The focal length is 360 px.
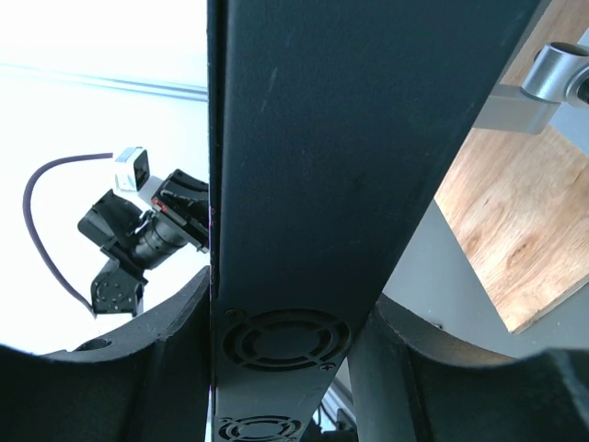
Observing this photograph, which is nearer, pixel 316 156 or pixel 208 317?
pixel 316 156

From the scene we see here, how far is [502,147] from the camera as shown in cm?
39.5

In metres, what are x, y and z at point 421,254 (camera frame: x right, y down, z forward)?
(0.193, 0.047, 0.549)

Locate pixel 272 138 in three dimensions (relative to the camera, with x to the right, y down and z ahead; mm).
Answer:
(-3, -13, 57)

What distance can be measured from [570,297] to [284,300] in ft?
1.128

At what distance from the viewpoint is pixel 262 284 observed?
0.083 m

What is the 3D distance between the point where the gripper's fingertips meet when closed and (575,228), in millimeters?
296

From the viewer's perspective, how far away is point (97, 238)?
0.476 m

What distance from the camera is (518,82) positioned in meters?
0.378

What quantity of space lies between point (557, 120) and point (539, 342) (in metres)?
0.211

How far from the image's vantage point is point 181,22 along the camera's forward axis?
2.440ft

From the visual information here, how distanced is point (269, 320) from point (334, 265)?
0.083 ft

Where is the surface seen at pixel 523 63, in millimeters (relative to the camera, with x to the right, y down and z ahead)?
(241, -168, 375)

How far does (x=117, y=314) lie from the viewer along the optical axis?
496 millimetres

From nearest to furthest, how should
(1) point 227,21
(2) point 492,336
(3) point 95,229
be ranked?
(1) point 227,21 < (2) point 492,336 < (3) point 95,229

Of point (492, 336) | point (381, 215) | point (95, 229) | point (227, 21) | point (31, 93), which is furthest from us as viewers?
point (31, 93)

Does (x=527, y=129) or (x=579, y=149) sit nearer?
(x=527, y=129)

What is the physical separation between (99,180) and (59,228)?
0.156 metres

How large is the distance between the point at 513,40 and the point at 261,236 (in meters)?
0.051

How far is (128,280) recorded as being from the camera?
483mm

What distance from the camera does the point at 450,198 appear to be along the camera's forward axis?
0.477 metres

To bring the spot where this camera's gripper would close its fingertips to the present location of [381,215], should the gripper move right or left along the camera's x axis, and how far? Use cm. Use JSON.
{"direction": "right", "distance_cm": 2.1}

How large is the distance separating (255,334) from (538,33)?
436mm

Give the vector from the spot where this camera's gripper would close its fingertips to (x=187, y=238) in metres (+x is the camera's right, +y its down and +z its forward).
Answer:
(-0.132, -0.001, 0.307)

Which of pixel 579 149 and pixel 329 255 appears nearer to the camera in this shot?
pixel 329 255

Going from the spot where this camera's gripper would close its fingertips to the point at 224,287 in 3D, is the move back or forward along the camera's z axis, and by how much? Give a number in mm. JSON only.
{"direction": "back", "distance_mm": 68}

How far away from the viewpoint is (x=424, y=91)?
0.176 feet
